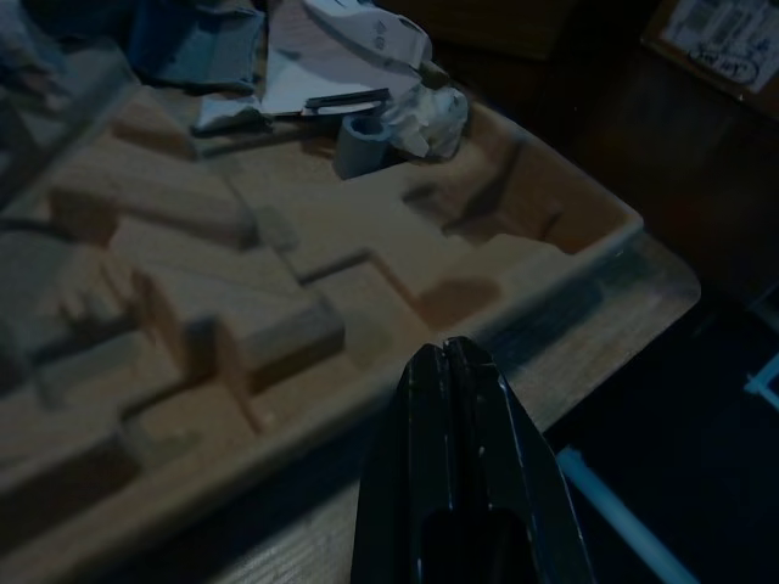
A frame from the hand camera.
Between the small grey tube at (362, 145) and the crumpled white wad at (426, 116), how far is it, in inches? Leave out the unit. 1.6
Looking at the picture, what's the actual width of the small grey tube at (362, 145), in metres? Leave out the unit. 0.027
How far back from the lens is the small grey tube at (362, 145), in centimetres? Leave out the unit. 26.5
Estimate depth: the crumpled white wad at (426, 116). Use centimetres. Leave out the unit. 27.6
